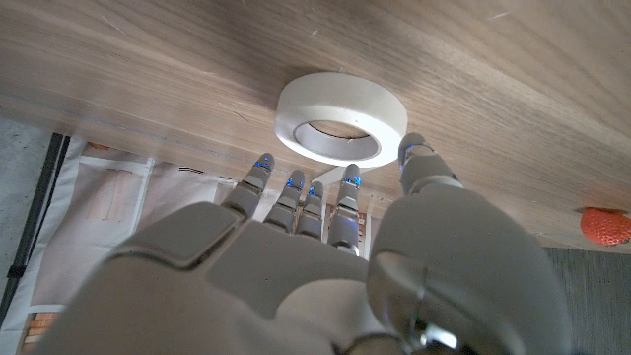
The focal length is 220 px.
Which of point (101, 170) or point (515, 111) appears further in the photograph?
point (101, 170)

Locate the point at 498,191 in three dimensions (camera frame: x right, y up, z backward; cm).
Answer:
(24.5, -0.8, -30.0)

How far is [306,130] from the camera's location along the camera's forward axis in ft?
0.729

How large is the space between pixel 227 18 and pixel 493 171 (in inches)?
11.07

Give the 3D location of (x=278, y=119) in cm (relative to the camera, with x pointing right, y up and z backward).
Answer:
(-3.4, 5.0, -18.0)

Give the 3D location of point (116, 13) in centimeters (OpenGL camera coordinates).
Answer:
(-13.1, 10.2, -14.1)

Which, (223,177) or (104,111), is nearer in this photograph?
(104,111)

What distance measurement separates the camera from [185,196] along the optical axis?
2.088 feet

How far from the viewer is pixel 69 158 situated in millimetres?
587

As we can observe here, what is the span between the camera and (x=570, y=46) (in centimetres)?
10.2

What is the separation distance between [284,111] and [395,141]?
8.9 cm

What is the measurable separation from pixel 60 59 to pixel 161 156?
0.392 metres

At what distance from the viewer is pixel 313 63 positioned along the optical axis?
14.7 centimetres

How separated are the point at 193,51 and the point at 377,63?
13.2 cm

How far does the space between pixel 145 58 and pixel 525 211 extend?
0.527 metres

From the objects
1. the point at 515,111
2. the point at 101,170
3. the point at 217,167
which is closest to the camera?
the point at 515,111

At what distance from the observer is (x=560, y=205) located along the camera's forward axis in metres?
0.301

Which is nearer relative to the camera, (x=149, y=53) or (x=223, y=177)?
(x=149, y=53)

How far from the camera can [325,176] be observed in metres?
0.392

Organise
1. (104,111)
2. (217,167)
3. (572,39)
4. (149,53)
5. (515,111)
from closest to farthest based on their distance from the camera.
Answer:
(572,39) → (515,111) → (149,53) → (104,111) → (217,167)

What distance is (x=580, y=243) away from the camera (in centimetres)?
49.9

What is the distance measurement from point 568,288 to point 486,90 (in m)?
2.065

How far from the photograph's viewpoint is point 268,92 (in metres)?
0.189
